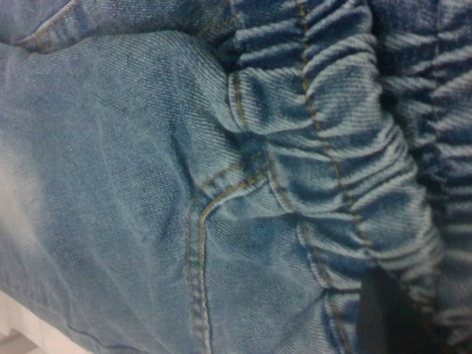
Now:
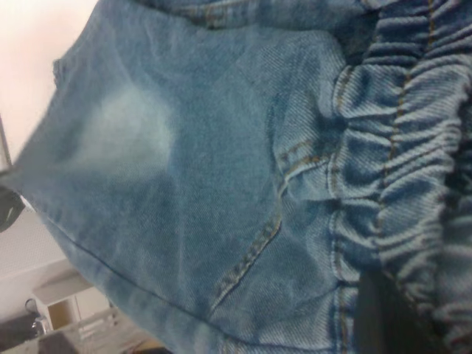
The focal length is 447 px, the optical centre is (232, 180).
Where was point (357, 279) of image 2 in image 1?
moved
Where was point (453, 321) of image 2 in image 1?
on the gripper
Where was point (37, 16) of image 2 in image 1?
out of view
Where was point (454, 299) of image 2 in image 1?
on the gripper
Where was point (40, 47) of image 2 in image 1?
out of view
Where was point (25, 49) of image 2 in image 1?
out of view
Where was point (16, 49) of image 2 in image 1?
out of view
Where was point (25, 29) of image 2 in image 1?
out of view
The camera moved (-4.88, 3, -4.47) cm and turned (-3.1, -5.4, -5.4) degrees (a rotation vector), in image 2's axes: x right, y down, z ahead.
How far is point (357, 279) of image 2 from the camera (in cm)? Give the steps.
In image 1: it moved, so can't triangulate
Depth by eye ≈ 12.1 cm
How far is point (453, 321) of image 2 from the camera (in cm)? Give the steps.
In image 1: it moves with the camera, so can't triangulate
Depth by eye ≈ 10.7 cm
